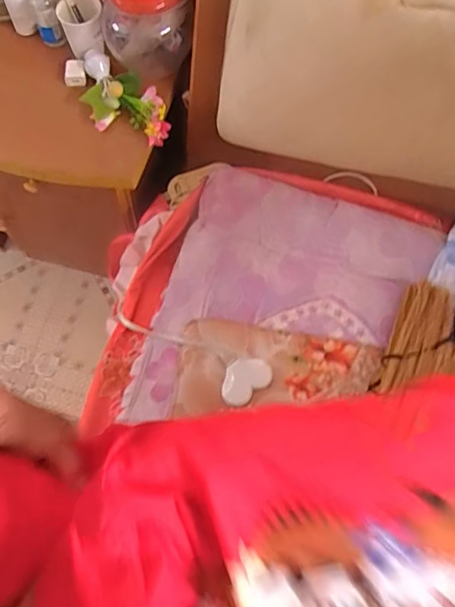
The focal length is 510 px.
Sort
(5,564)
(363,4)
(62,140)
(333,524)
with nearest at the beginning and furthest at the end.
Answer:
(333,524)
(5,564)
(363,4)
(62,140)

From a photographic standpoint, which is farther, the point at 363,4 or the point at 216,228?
the point at 216,228

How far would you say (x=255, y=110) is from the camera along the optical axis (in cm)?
77.6

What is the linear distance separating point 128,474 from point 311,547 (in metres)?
0.122

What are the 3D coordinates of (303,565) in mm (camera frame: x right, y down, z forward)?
(47, 164, 345)

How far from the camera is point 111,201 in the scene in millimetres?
1139

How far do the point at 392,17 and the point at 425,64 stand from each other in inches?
3.07

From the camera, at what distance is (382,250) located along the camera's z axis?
33.14 inches

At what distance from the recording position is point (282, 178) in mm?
857

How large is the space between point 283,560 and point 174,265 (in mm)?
550

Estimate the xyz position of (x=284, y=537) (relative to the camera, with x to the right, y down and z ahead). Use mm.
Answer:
(35, 145, 341)

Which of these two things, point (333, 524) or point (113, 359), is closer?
point (333, 524)

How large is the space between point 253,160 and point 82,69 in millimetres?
314

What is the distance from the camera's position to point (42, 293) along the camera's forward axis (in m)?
1.235

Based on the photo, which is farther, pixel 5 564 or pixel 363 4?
pixel 363 4

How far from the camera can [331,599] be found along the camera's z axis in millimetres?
349

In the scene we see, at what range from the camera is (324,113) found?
0.761 metres

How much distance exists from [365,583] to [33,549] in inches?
9.33

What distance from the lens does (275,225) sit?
84.8 centimetres

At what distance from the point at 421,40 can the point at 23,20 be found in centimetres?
60.9

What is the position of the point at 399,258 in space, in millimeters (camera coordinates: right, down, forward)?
(272, -75, 838)

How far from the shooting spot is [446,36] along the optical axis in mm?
638

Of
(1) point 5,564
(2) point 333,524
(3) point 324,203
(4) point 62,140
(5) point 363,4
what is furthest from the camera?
(3) point 324,203
